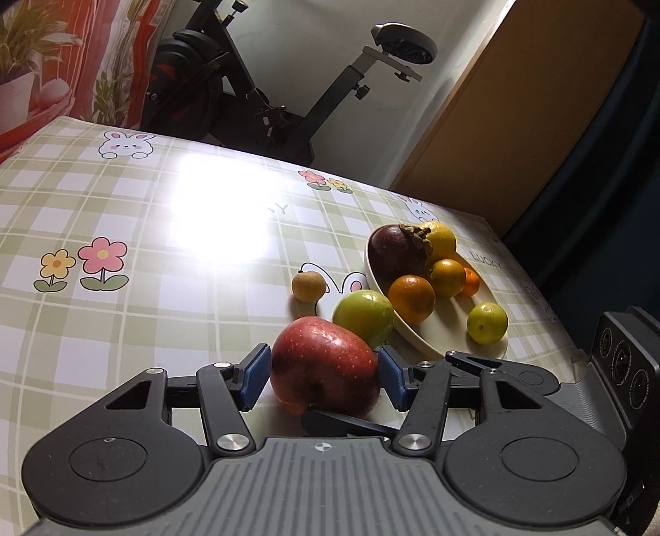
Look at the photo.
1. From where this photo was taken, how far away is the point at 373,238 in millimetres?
300 mm
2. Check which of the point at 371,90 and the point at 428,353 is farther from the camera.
The point at 371,90
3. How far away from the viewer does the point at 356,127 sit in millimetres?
1235 mm
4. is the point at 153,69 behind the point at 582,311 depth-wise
Yes
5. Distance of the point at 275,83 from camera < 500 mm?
No
